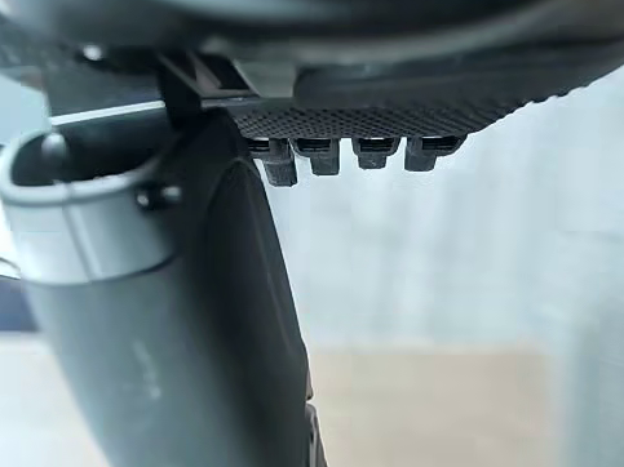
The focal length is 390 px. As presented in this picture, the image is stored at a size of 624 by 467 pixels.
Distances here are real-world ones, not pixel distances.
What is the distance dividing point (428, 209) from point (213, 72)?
2.526 ft

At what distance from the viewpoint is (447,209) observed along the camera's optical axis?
74.6cm

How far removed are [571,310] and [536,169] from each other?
0.236m

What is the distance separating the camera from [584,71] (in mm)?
56

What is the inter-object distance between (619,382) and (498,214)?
31.3 cm

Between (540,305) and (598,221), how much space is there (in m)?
0.151

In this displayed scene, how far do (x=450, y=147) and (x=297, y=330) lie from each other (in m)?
0.066

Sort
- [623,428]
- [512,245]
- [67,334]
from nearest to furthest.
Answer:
[67,334], [623,428], [512,245]

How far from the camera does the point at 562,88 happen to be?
60mm

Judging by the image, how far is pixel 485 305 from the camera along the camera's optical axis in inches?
25.53

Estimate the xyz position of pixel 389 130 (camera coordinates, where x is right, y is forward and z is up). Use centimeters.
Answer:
(1.7, 8.4, 2.2)

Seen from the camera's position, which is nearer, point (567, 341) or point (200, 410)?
point (200, 410)

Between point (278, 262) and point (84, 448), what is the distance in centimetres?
22.0

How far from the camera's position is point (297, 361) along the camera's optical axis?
0.258 ft

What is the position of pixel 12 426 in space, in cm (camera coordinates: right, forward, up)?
(-15.6, 21.6, -10.2)

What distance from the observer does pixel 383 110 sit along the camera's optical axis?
0.074 metres

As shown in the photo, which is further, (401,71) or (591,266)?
(591,266)

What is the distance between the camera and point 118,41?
0.050 m

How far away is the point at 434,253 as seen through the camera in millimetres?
751

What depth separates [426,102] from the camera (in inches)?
2.64

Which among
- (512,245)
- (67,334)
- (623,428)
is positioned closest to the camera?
(67,334)

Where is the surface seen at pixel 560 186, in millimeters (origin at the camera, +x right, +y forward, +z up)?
(393, 581, 76)
